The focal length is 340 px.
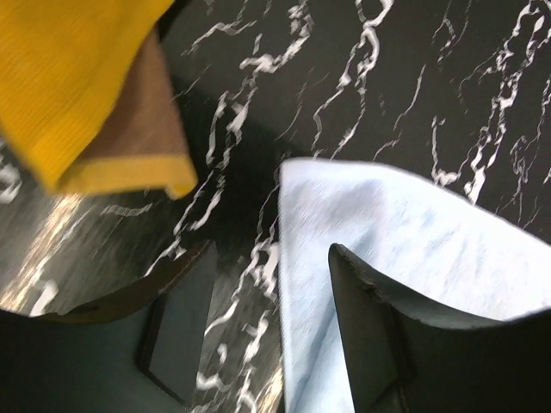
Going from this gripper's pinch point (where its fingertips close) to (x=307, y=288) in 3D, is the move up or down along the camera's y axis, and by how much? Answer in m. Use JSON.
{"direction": "down", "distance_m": 0.035}

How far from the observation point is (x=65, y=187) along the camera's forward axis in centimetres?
14.6

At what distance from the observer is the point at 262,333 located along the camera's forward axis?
226mm

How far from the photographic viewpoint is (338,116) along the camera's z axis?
229 millimetres

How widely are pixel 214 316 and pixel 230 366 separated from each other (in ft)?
0.123

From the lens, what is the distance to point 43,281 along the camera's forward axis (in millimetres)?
184

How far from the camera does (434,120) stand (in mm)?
253

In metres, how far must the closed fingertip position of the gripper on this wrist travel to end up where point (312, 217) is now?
0.085

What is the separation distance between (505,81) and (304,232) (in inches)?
8.31

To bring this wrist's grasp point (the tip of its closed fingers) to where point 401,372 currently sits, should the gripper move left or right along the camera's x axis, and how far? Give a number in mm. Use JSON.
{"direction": "right", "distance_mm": 26}

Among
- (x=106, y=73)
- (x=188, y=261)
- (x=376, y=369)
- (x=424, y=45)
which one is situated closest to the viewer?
(x=376, y=369)

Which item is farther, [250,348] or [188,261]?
[250,348]

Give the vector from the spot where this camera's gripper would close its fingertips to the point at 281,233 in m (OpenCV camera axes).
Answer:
(0.005, -0.003, 0.074)

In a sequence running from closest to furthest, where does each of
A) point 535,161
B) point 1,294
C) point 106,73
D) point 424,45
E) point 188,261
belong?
point 188,261, point 106,73, point 1,294, point 424,45, point 535,161

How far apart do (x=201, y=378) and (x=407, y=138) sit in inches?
8.65

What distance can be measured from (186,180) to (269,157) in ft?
0.206

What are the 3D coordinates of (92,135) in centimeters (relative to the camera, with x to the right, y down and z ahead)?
(-7.6, -3.1, 13.8)

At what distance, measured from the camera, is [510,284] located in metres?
0.291

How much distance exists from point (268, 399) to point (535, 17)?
36.6 cm

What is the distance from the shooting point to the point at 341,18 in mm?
223

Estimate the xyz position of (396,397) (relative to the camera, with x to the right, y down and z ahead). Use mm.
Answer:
(26, 41, 72)

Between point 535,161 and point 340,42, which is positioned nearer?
point 340,42

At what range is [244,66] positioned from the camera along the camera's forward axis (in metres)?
0.207

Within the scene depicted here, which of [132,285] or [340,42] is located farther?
[340,42]

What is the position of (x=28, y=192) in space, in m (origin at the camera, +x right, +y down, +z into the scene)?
(-0.133, -0.009, 0.178)

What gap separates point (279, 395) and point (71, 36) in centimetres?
23.7

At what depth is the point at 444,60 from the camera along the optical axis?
0.824ft
